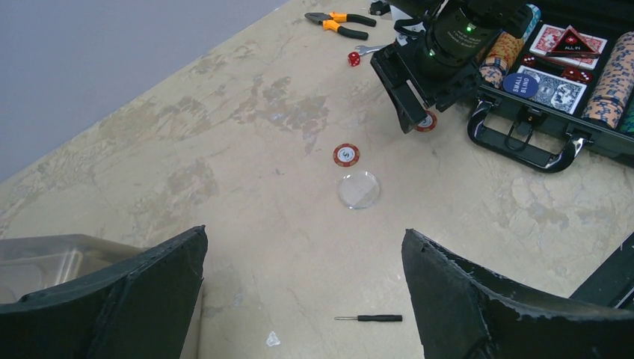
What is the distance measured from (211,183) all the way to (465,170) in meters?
0.379

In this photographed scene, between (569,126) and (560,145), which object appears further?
(560,145)

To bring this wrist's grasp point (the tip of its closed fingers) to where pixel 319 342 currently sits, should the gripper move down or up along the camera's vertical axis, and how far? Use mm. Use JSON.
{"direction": "down", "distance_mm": 167}

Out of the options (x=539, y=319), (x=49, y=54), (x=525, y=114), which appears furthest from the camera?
(x=49, y=54)

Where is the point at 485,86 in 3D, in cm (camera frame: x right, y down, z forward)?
(23.0, -13.5, 44.9)

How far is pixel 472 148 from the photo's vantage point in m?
0.465

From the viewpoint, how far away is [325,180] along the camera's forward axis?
1.564ft

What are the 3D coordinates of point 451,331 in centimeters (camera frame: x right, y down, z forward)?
(3.8, 4.3, 9.3)

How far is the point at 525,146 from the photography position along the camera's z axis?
427 mm

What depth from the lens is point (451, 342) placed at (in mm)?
93

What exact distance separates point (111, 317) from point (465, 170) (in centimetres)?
45.4

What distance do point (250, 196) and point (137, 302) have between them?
39.9 centimetres

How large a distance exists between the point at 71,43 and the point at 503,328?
65.9 cm

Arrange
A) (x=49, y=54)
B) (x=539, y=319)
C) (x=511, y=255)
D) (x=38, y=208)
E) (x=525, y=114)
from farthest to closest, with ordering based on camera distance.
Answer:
(x=38, y=208) > (x=49, y=54) > (x=525, y=114) > (x=511, y=255) > (x=539, y=319)

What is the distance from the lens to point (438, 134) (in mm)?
483

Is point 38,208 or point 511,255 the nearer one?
point 511,255

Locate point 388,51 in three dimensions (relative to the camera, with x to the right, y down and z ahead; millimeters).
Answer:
(79, -156, 382)

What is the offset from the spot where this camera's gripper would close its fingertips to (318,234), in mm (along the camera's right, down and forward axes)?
(4, 47, 294)

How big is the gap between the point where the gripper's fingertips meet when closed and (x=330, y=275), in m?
0.284

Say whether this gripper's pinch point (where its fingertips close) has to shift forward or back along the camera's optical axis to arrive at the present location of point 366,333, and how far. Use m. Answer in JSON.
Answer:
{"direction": "forward", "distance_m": 0.230}

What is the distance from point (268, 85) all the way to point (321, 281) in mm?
358

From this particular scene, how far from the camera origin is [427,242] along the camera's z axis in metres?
0.119

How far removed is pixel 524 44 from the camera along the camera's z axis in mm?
506

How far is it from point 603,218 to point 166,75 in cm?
74.3

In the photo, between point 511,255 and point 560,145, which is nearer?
point 511,255

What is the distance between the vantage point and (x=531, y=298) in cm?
7.2

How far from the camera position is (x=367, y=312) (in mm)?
389
